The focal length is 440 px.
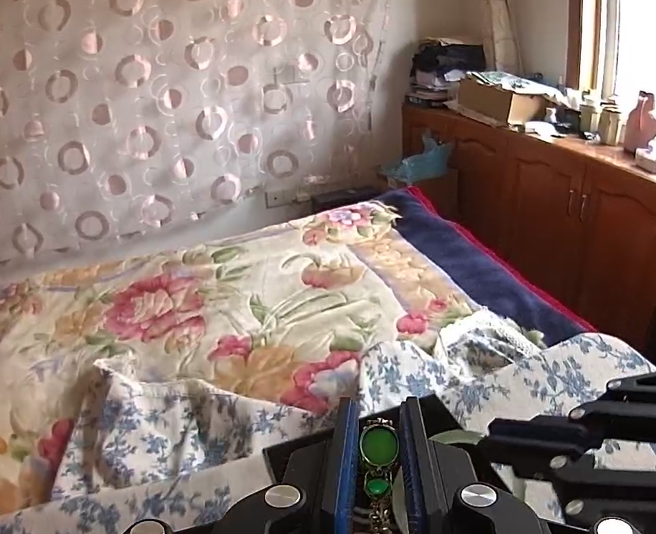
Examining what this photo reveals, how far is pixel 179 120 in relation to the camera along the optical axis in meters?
1.800

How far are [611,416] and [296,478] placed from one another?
169 millimetres

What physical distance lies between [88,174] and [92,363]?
3.862 ft

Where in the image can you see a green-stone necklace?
(379, 448)

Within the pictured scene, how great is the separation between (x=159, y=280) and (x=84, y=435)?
0.570 m

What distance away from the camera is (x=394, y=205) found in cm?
146.0

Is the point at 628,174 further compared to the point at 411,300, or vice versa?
the point at 628,174

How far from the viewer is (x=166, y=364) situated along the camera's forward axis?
2.830 feet

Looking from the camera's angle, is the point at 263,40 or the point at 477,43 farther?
the point at 477,43

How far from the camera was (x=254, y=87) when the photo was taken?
1.865 meters

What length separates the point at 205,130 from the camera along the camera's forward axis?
1873 millimetres

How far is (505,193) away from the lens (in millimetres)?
1661

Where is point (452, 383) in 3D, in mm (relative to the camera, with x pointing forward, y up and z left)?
(669, -186, -198)

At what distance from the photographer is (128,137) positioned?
5.692 feet

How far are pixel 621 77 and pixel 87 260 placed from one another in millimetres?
2558

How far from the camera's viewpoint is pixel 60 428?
0.695 m

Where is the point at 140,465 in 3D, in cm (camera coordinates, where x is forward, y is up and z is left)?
(57.7, -29.1, 29.2)
